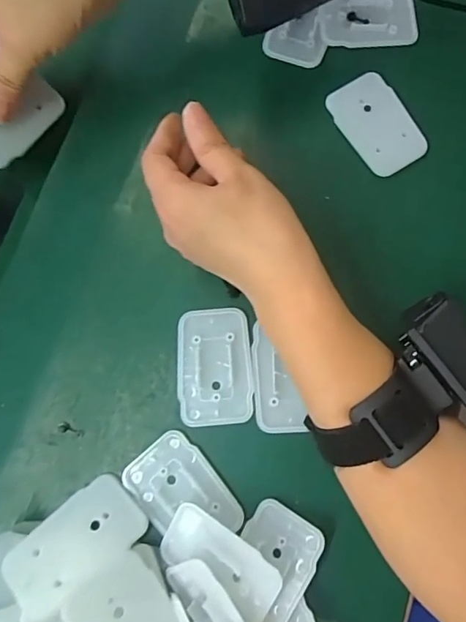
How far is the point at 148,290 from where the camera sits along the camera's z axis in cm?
32.1

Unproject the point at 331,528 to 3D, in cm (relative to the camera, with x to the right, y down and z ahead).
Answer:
(5.9, 12.3, 28.0)

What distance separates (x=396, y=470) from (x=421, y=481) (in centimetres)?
1.2

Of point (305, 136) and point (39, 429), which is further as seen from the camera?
point (305, 136)

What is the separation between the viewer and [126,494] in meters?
0.300

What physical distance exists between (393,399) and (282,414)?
3.40 inches

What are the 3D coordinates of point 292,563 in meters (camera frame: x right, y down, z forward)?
(0.035, 0.138, 0.273)

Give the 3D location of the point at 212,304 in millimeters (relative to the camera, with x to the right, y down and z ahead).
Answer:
(-10, -6, 312)

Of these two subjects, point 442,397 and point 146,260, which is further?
point 146,260

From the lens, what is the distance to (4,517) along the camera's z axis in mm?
303

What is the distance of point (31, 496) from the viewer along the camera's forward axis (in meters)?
0.304

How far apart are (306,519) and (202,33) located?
0.333 m

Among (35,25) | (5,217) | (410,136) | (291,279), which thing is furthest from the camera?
(5,217)

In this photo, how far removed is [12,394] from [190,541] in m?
0.141

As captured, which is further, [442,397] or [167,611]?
[167,611]

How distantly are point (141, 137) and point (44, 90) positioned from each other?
2.54 inches

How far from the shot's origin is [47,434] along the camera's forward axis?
1.025 ft

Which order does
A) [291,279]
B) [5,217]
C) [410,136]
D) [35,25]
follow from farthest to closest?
[5,217] > [410,136] > [35,25] > [291,279]

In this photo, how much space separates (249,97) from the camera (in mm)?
354

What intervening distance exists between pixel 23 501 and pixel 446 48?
0.397 metres

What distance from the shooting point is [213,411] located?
0.988 ft

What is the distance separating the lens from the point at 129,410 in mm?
311

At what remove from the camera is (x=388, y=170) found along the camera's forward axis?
0.305 metres
